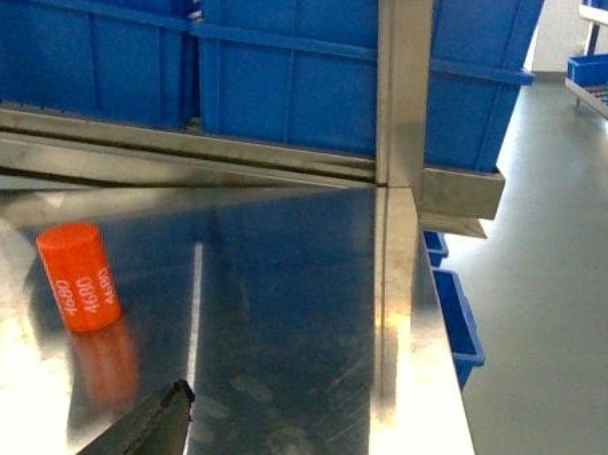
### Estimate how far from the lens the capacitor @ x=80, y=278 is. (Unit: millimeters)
The capacitor @ x=80, y=278 sits about 450 mm away.

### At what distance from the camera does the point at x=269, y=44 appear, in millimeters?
The depth is 759 mm.

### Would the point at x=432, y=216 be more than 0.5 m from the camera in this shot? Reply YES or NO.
YES.

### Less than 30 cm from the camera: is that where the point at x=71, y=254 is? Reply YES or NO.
NO.

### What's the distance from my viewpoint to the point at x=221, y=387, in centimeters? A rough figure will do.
40 cm, roughly.

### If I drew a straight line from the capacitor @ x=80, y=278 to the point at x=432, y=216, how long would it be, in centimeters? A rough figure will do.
roughly 54 cm

